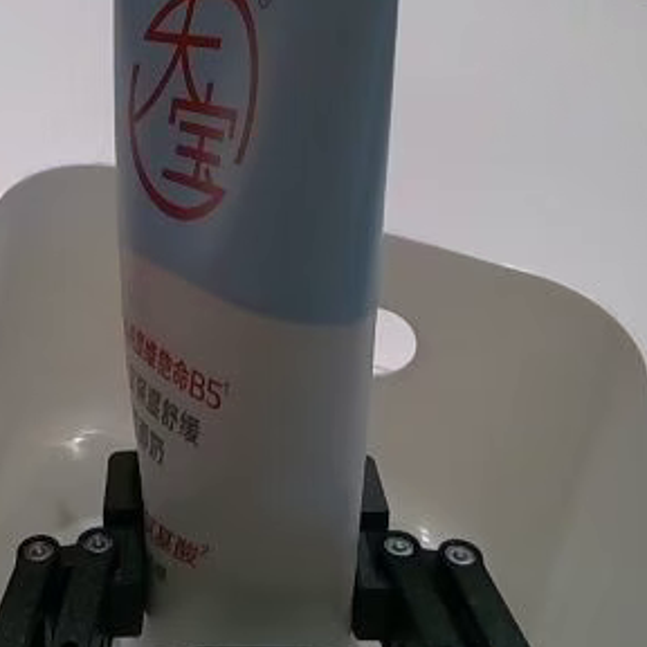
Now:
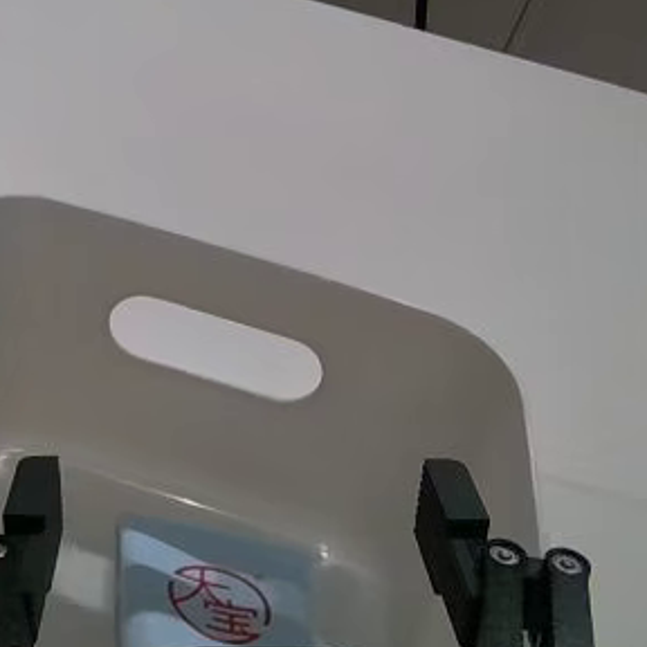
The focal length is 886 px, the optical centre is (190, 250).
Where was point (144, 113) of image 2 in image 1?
hidden
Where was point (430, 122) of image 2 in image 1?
[532, 66]
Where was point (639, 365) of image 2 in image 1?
out of view
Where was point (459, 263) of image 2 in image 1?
[567, 218]
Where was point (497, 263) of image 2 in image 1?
[610, 217]
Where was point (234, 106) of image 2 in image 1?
hidden
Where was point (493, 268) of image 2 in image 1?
[605, 222]
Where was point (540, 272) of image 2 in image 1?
out of view
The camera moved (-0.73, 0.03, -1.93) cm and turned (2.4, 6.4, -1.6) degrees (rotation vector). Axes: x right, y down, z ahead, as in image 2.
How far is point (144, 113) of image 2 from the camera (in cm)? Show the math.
Match in image 1: hidden, so can't triangulate
Depth by eye ≈ 57.7 cm
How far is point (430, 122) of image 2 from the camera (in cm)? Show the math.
Match in image 1: (532, 66)
Lens distortion: small
With the camera's turn undone = (532, 66) rotated by (-2.4, -6.4, 1.6) degrees = (425, 118)
Disparity in x = 425 − 430 = -5 px, too small to triangulate
Depth by eye ≈ 64.2 cm
